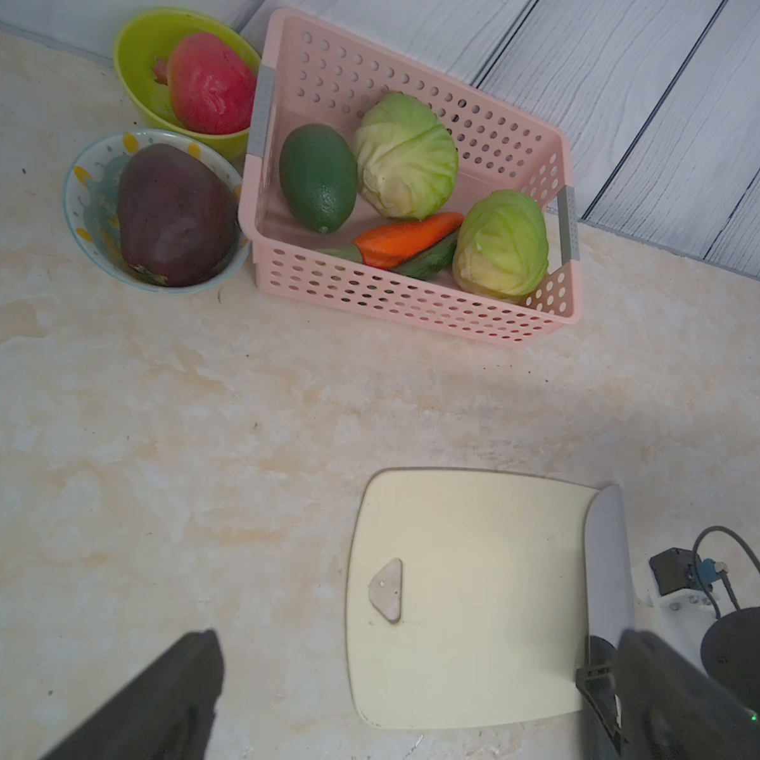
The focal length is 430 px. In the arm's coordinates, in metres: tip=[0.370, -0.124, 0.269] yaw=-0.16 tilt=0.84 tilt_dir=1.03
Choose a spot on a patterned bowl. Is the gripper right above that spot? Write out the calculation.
Patterned bowl: at (87, 197)
Where the gripper would land: (270, 561)
Offset right in the picture ~ -0.145 m
Offset up in the picture ~ 0.228 m
Picture right, in the arm's axes = (cos(yaw), sin(yaw)) = (cos(-0.16), sin(-0.16)) = (0.987, -0.159)
Picture up, in the arm's axes = (-sin(yaw), cos(yaw)) = (0.159, 0.987)
Move = offset right * picture right + offset up * picture up = -0.145 * (0.987, -0.159) + 0.228 * (0.159, 0.987) = (-0.107, 0.248) m
New position = tip + move = (0.370, -0.124) + (-0.107, 0.248) = (0.263, 0.124) m
Distance to move = sqrt((-0.107)**2 + 0.248**2) = 0.270 m
Lined up (within 0.02 m)? 0.270 >= 0.02, so no
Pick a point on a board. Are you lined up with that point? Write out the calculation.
Board: at (474, 591)
Where the gripper would land: (270, 561)
Offset right in the picture ~ 0.174 m
Offset up in the picture ~ -0.028 m
Picture right, in the arm's axes = (cos(yaw), sin(yaw)) = (cos(-0.16), sin(-0.16)) = (0.987, -0.159)
Picture up, in the arm's axes = (-sin(yaw), cos(yaw)) = (0.159, 0.987)
Move = offset right * picture right + offset up * picture up = 0.174 * (0.987, -0.159) + (-0.028) * (0.159, 0.987) = (0.167, -0.055) m
New position = tip + move = (0.370, -0.124) + (0.167, -0.055) = (0.537, -0.179) m
Distance to move = sqrt(0.167**2 + (-0.055)**2) = 0.176 m
Lined up (within 0.02 m)? 0.176 >= 0.02, so no
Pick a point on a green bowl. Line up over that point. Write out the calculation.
Green bowl: at (139, 66)
Where the gripper would land: (270, 561)
Offset right in the picture ~ -0.133 m
Offset up in the picture ~ 0.356 m
Picture right, in the arm's axes = (cos(yaw), sin(yaw)) = (cos(-0.16), sin(-0.16)) = (0.987, -0.159)
Picture up, in the arm's axes = (-sin(yaw), cos(yaw)) = (0.159, 0.987)
Move = offset right * picture right + offset up * picture up = -0.133 * (0.987, -0.159) + 0.356 * (0.159, 0.987) = (-0.075, 0.373) m
New position = tip + move = (0.370, -0.124) + (-0.075, 0.373) = (0.295, 0.249) m
Distance to move = sqrt((-0.075)**2 + 0.373**2) = 0.380 m
Already lined up (within 0.02 m)? 0.380 >= 0.02, so no
